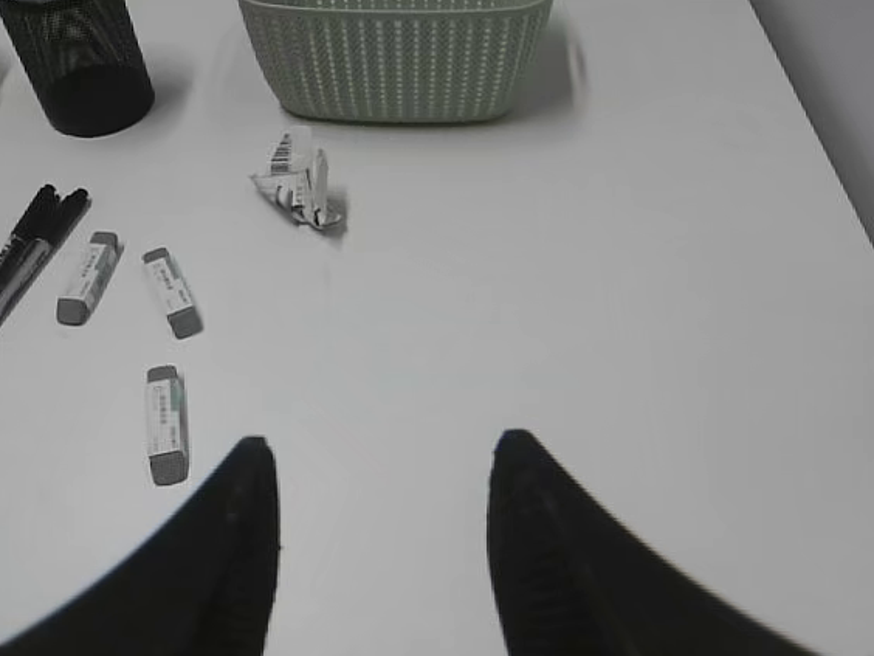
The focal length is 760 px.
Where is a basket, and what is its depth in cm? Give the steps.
Position in the image: (392, 58)
Opposite edges: (258, 57), (532, 57)
Size in pixels = 532 - 258 = 274 px
Real size: about 17.0 cm
Depth = focal length * real size / size in pixels = 760 * 17.0 / 274 = 47.2 cm
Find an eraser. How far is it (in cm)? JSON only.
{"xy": [165, 275], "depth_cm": 42.3}
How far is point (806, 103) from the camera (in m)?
0.53
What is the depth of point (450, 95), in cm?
48.1
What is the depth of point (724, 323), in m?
0.40
